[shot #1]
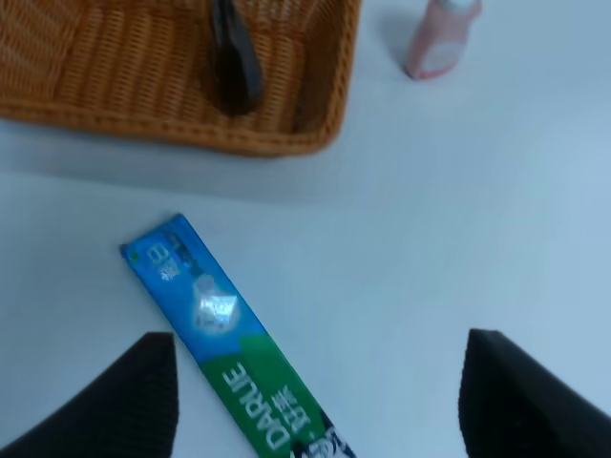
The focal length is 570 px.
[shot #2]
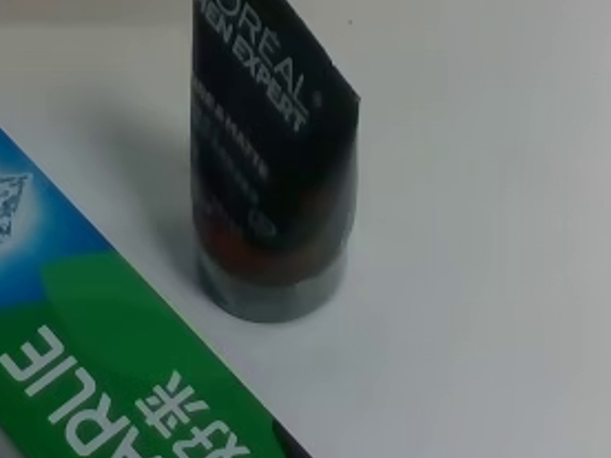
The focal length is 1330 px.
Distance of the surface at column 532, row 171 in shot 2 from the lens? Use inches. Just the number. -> 17.8
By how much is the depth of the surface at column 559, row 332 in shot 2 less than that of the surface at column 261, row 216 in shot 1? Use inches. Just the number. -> 3.5
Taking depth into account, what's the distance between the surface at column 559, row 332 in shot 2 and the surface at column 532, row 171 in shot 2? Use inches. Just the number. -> 2.4
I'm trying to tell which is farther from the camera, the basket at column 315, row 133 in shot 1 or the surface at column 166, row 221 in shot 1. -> surface at column 166, row 221 in shot 1
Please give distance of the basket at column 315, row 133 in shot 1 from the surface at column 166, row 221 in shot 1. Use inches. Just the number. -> 6.3
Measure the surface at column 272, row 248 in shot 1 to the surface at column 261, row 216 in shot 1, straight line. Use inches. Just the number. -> 1.2
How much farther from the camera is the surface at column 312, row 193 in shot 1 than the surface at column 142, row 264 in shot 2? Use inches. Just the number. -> 3.5
